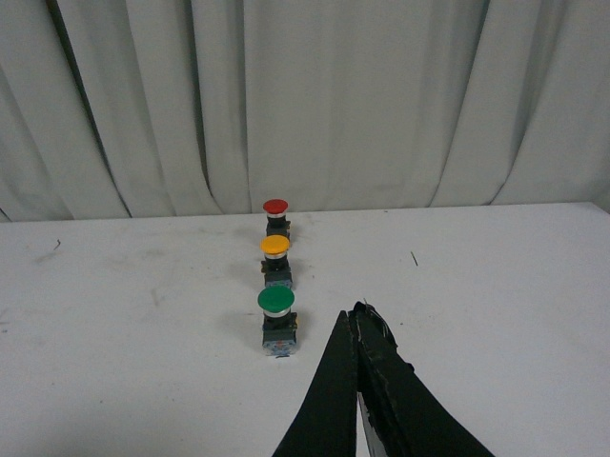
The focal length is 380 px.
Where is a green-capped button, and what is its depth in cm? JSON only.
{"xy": [276, 299], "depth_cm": 39.0}
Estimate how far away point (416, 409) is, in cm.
6.6
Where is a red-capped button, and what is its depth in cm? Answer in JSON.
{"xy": [274, 207], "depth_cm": 57.1}
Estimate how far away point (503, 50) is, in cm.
54.5
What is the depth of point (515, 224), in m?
0.654
